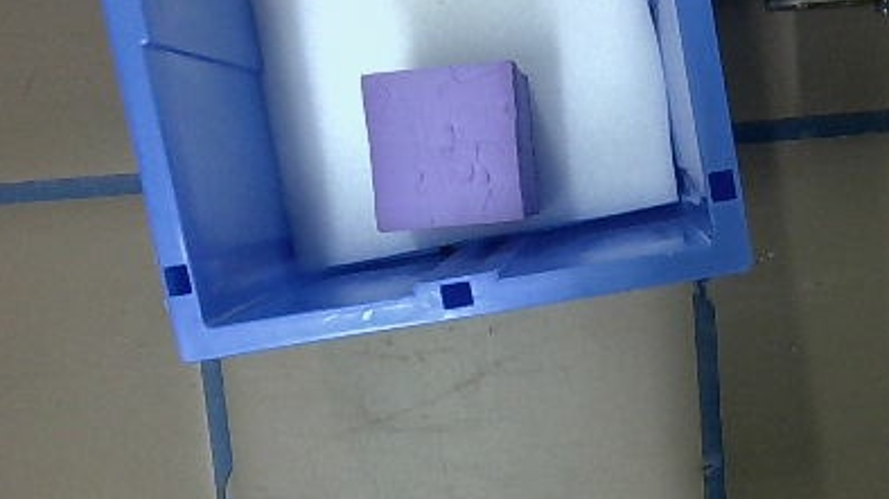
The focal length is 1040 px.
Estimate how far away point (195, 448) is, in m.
0.518
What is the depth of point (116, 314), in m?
0.511
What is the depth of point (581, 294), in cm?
35.4
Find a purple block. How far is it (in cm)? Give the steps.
Position in the image: (450, 129)
Edge pixels: (370, 154), (530, 139)
Apparent size = √((530 − 370)² + (154 − 139)²) = 161 px
Actual size ≈ 6.2 cm
Distance from the camera = focal length × actual size ÷ apparent size = 1040 × 6.2 ÷ 161 = 40.0 cm
